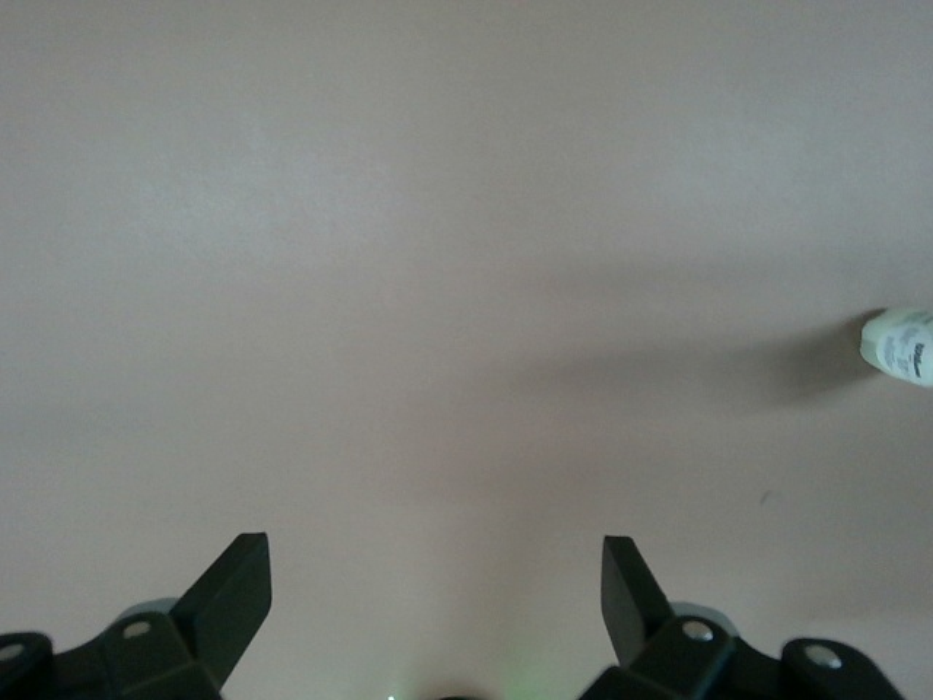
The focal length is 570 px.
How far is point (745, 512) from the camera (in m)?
0.668
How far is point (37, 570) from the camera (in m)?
0.652
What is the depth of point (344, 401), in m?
0.621
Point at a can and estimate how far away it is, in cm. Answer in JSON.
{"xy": [900, 344], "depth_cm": 56.3}
